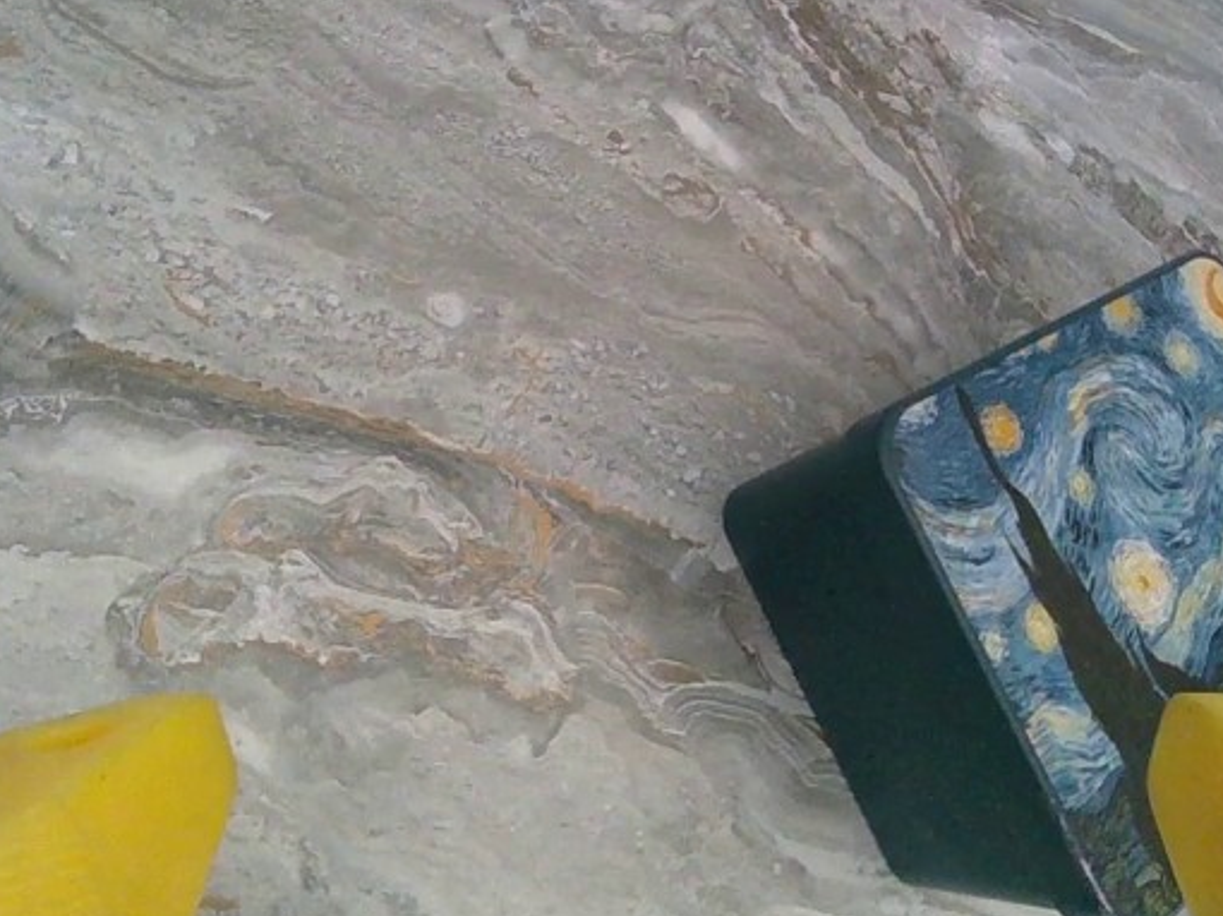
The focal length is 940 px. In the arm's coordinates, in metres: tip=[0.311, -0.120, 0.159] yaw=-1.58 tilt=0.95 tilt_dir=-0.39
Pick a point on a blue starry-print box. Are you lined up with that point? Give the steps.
Blue starry-print box: pixel (1145, 514)
Spot straight below the gripper: (389, 778)
Gap right in the picture ≈ 0.169 m
Gap up in the picture ≈ 0.065 m
Picture right, in the arm's axes = (cos(yaw), sin(yaw)) = (cos(-1.58), sin(-1.58)) = (-0.009, -1.000)
Picture up, in the arm's axes = (-sin(yaw), cos(yaw)) = (1.000, -0.009)
Move = gap right · picture right + gap up · picture up = 0.169 · (-0.009, -1.000) + 0.065 · (1.000, -0.009) = (0.063, -0.170) m
Goal = tip + move = (0.311, -0.120) + (0.063, -0.170) = (0.374, -0.290) m
Distance to move = √(0.063² + (-0.170)²) = 0.181 m
Lined up (within 0.02 m)? 0.181 ≥ 0.02, so no
